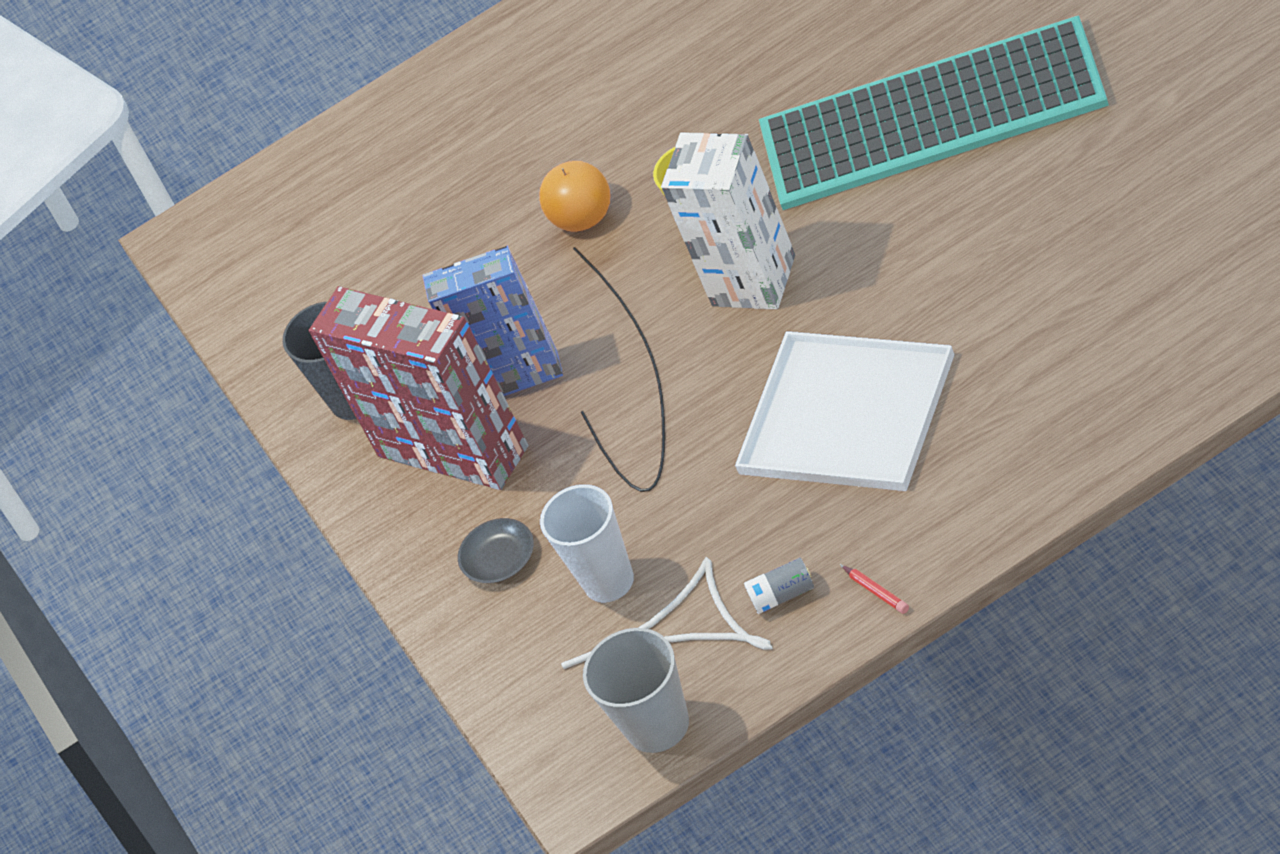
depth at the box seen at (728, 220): 418 cm
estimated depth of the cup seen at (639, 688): 400 cm
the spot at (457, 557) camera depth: 418 cm
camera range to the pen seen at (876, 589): 401 cm
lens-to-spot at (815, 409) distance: 418 cm
